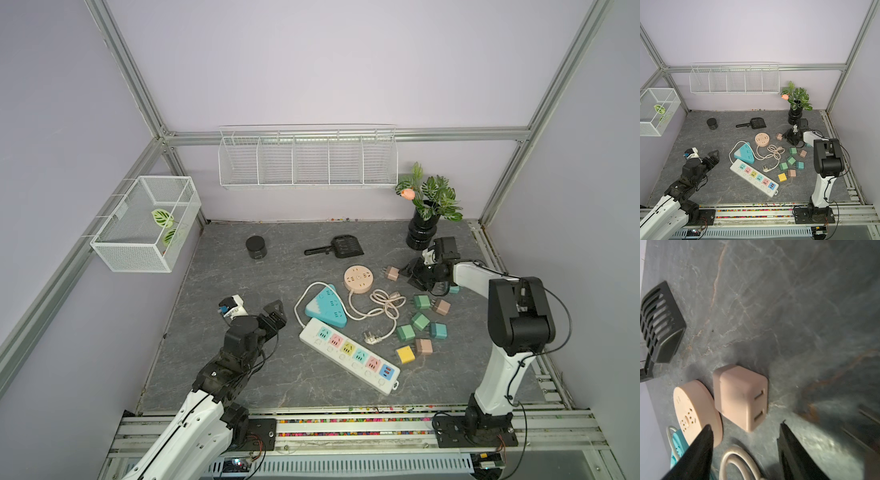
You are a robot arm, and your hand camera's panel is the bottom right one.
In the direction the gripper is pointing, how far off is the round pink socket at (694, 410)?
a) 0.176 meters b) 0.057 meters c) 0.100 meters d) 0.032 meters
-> b
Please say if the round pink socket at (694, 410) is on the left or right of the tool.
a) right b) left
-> b
